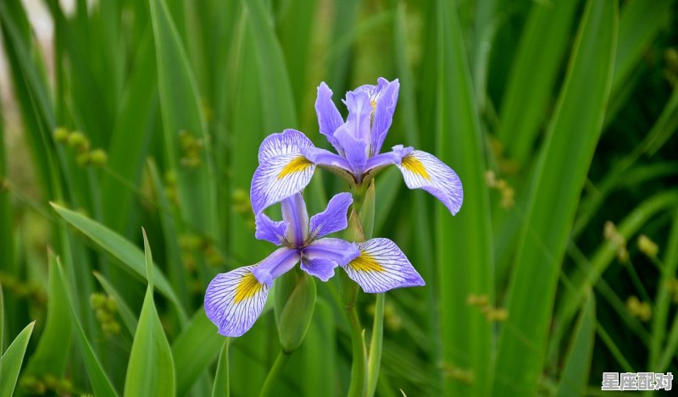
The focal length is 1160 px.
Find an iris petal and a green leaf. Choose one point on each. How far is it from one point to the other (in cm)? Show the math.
Iris petal: at (382, 267), depth ~ 41.8 cm
Green leaf: at (118, 250), depth ~ 50.0 cm
Gap across the image ~ 11.1 cm
Depth gap = 50.0 - 41.8 = 8.2 cm
Total distance = sqrt(gap across the image**2 + depth gap**2) = sqrt(11.1**2 + 8.2**2) = 13.8 cm
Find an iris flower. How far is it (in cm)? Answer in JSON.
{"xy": [313, 258], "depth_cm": 42.7}
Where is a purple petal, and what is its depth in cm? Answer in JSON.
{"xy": [356, 130], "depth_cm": 42.7}
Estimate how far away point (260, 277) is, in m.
0.41
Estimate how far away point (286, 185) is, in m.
0.41
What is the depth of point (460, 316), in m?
0.64
